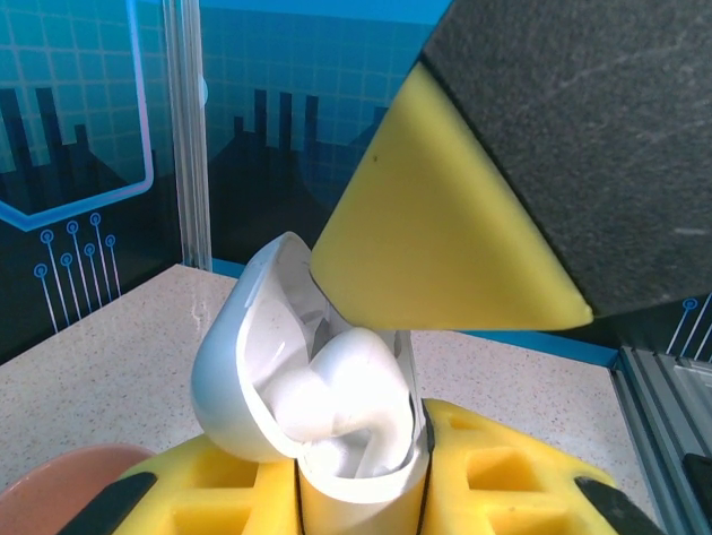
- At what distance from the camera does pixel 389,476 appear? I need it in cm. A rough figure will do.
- Approximately 7 cm.
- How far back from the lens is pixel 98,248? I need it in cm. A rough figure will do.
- Approximately 62 cm.
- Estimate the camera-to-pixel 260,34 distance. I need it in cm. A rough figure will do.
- Approximately 64 cm.
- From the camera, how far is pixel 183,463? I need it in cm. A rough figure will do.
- Approximately 7 cm.
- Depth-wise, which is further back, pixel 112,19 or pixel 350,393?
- Pixel 112,19.
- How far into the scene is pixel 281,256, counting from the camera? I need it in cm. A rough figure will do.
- Approximately 9 cm.
